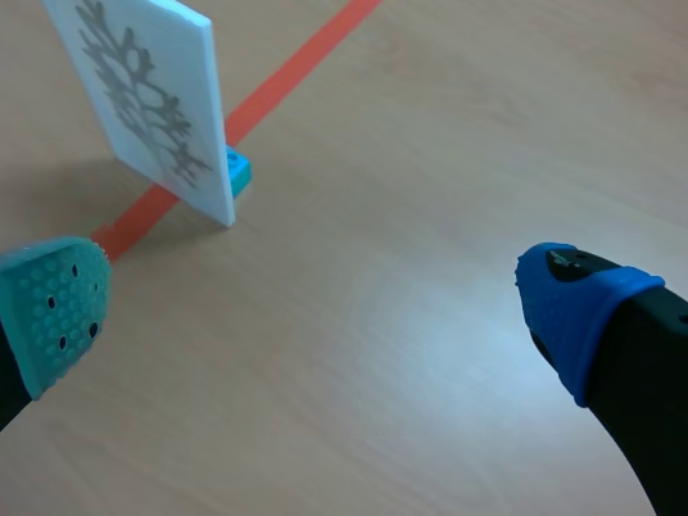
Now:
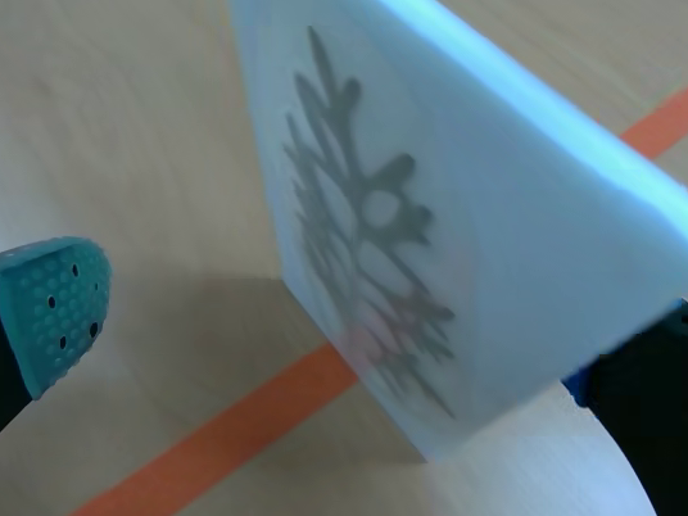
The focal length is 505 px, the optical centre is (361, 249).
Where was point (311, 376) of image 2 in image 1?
[147, 206]
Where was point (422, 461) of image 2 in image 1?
[226, 228]
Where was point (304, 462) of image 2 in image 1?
[154, 249]
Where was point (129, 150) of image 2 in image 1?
out of view
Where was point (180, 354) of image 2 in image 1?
[57, 214]
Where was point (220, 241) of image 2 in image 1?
[64, 145]
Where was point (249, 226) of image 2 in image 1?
[82, 131]
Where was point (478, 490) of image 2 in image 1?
[257, 237]
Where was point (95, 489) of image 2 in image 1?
hidden
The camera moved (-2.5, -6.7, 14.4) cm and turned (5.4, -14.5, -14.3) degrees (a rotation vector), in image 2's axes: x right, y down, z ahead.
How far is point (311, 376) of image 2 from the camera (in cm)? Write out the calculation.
Match in image 1: (147, 206)
Lens distortion: small
Without the rotation = (147, 206) rotated by (-5.4, 14.5, 14.3) degrees = (296, 222)
Shift in y = 222 − 376 = -154 px
Pixels from centre = 222 − 249 = -27 px
Depth = (focal length × move down − pixels from centre × move ahead) ÷ shift = (505 × (-6.7) − (-27) × 14.4) ÷ (-154) = (-3383.5 − (-388.8)) ÷ (-154) = -2994.7 ÷ (-154) = 19.4 cm
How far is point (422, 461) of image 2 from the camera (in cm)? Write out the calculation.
Match in image 1: (226, 228)
Lens distortion: small
Without the rotation = (226, 228) rotated by (-5.4, 14.5, 14.3) degrees = (359, 259)
Shift in y = 259 − 461 = -202 px
Pixels from centre = 259 − 249 = 10 px
Depth = (focal length × move down − pixels from centre × move ahead) ÷ shift = (505 × (-6.7) − 10 × 14.4) ÷ (-202) = (-3383.5 − 144) ÷ (-202) = -3527.5 ÷ (-202) = 17.5 cm
